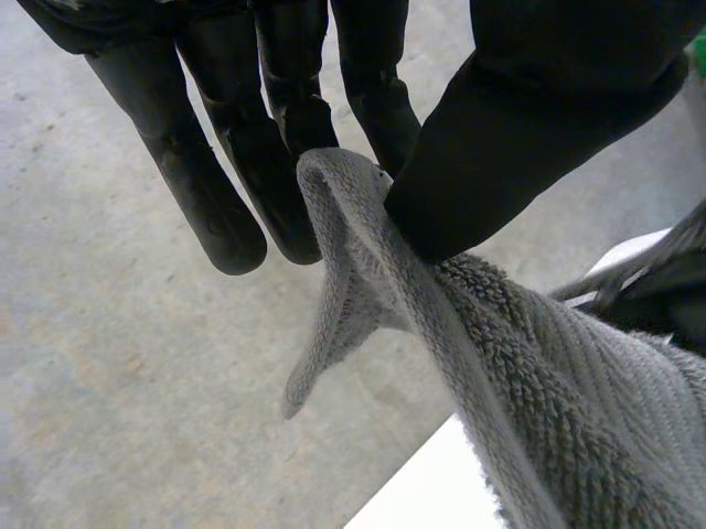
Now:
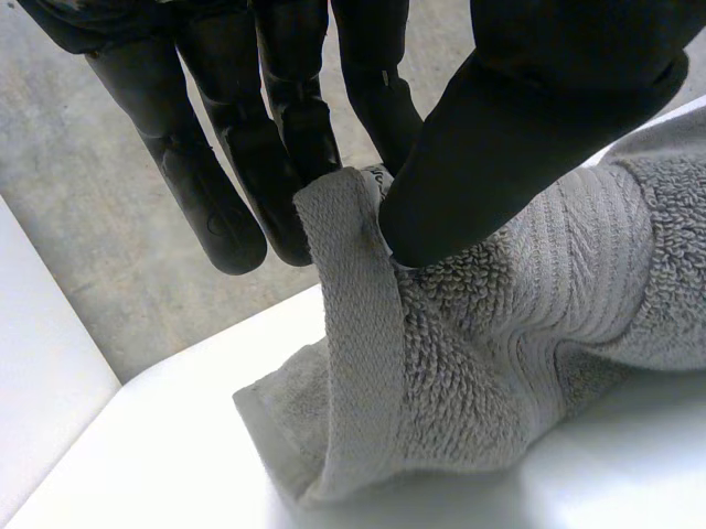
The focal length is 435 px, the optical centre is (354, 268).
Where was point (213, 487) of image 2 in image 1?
out of view
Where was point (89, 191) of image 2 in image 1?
out of view
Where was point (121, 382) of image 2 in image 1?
out of view
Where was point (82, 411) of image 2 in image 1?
out of view
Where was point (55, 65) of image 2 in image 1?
[22, 461]
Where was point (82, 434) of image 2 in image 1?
out of view
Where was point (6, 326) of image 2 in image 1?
out of view
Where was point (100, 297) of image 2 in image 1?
out of view
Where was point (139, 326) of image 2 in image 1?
out of view
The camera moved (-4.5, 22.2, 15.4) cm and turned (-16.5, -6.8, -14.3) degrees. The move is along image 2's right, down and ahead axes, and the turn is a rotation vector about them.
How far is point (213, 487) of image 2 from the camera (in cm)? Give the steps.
Same point in image 1: out of view, so can't triangulate
Depth ≈ 25.6 cm
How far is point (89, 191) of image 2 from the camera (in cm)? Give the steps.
Same point in image 1: out of view, so can't triangulate
Depth ≈ 55.5 cm
